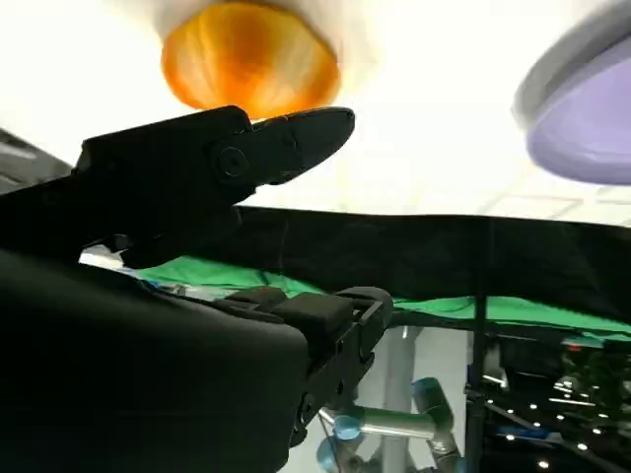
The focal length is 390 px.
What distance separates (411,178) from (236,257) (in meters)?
0.511

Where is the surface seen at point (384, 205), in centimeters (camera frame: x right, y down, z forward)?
(8.6, -4.4, 48.9)

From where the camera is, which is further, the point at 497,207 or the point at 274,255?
the point at 274,255

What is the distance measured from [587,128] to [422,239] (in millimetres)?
535

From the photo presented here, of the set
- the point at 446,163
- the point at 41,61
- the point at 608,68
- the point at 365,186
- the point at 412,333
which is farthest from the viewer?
the point at 412,333

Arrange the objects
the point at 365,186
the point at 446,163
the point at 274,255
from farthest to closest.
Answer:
the point at 274,255 → the point at 365,186 → the point at 446,163

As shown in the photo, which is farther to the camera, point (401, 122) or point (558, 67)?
point (401, 122)

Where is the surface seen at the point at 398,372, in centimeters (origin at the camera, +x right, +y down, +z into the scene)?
(33.5, 53.6, 155.3)

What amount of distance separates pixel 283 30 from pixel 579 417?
16.765ft

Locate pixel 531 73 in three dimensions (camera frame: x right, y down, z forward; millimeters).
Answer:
(123, -95, 218)

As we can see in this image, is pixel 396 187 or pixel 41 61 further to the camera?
pixel 396 187

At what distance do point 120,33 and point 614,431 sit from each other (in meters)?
5.391

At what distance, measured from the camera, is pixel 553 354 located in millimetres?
3262

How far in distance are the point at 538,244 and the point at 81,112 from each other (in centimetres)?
81.3

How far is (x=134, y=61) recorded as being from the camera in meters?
0.253

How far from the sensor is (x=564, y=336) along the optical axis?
1.229 m

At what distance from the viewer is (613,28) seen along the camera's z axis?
0.182m

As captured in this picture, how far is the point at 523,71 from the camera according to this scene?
0.217 meters

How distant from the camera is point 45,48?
250 millimetres

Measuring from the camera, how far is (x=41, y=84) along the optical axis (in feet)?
0.972

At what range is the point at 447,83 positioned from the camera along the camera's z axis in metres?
0.236

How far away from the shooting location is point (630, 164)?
29.1cm

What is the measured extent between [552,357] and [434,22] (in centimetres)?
380.5
